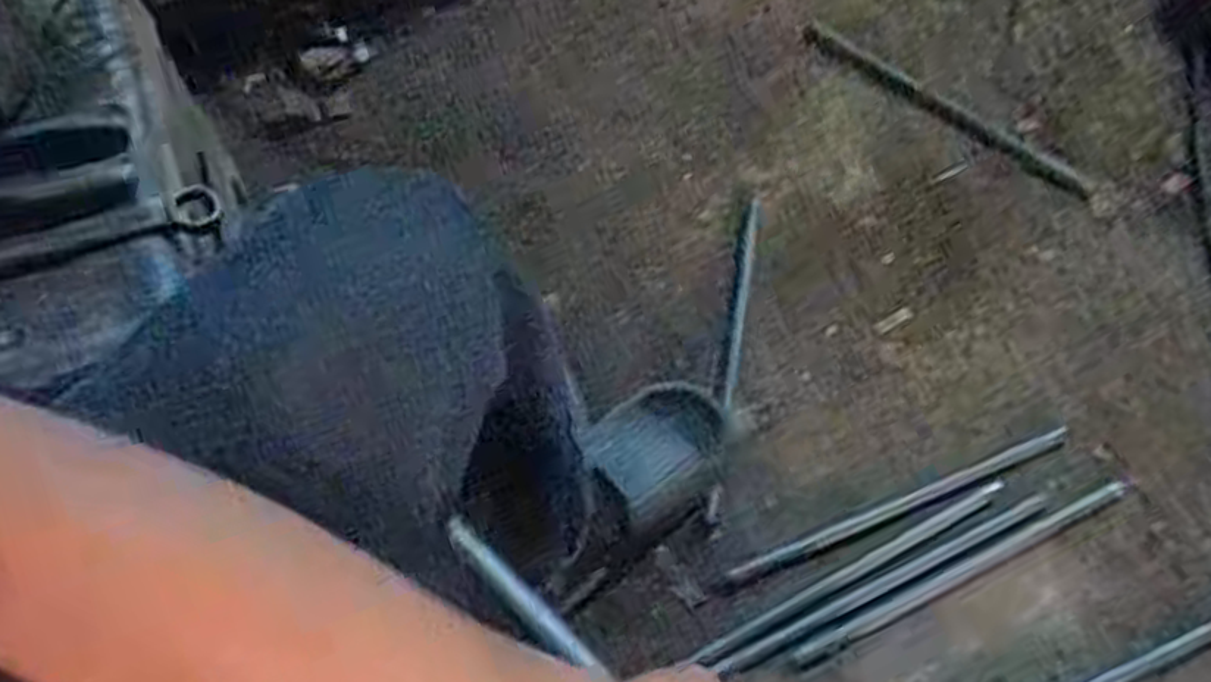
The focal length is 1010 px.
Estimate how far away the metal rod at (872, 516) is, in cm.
88.0
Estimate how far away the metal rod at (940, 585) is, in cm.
85.7
